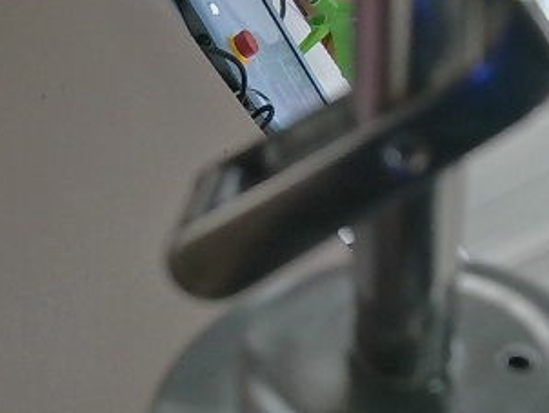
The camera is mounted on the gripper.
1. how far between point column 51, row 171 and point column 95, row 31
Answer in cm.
Around 13.8 cm, point to point.
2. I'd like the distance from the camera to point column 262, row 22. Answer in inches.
The camera is 41.1 in from point column 262, row 22.
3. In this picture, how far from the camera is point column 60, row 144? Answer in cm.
Close to 43.6 cm.
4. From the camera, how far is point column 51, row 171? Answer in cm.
I'd estimate 41.7 cm.
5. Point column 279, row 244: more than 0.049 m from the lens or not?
Yes
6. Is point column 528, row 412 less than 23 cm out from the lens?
Yes
